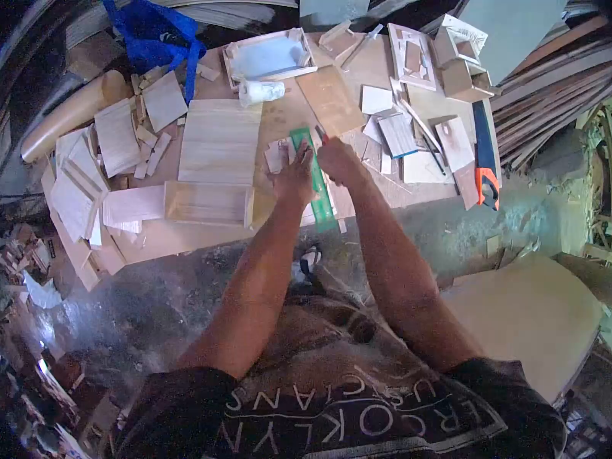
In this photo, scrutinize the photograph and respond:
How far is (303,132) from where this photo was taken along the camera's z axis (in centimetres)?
52.8

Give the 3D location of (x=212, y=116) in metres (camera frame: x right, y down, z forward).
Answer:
(-0.224, -0.269, 0.481)

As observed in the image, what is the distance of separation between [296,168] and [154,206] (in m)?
0.375

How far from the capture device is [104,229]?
492 mm

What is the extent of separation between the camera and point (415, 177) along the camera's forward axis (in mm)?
574

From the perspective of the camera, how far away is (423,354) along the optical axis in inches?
8.07

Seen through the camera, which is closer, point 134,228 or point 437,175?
point 134,228

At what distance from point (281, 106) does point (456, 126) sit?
51.2 centimetres

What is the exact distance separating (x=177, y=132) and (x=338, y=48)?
0.474 meters

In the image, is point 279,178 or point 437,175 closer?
point 279,178

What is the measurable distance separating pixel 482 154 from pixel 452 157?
0.174 meters

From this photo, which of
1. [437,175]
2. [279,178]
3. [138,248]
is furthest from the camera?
[437,175]

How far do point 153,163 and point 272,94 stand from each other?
0.338 m

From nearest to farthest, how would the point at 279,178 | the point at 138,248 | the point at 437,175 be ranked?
the point at 279,178, the point at 138,248, the point at 437,175

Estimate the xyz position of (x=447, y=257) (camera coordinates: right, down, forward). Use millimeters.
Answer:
(1068, 208, 1535)

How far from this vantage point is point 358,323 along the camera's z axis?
11.91 inches

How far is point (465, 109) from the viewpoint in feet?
1.828

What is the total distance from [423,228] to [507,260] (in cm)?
135.8

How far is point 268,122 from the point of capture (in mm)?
524

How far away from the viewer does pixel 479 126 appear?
0.569m

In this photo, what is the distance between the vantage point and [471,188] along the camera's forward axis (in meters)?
0.595

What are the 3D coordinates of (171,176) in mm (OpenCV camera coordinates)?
(-334, -131, 504)
